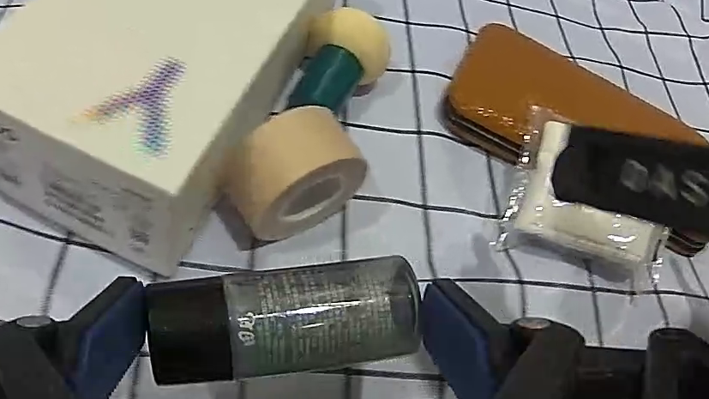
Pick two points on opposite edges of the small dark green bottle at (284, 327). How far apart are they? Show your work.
True span ~ 2.4 cm
Endpoints: (278, 270), (289, 372)
Span in pixels = sqrt((289 - 278)**2 + (372 - 270)**2) = 103 px
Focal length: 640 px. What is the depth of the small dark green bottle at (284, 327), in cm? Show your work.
Depth = focal length * true span / span in pixels = 640 * 2.4 / 103 = 14.9 cm
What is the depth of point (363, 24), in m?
0.28
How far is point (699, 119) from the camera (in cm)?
33.5
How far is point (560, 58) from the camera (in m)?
0.32
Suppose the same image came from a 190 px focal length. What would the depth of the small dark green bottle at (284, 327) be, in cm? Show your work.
Depth = focal length * true span / span in pixels = 190 * 2.4 / 103 = 4.4 cm
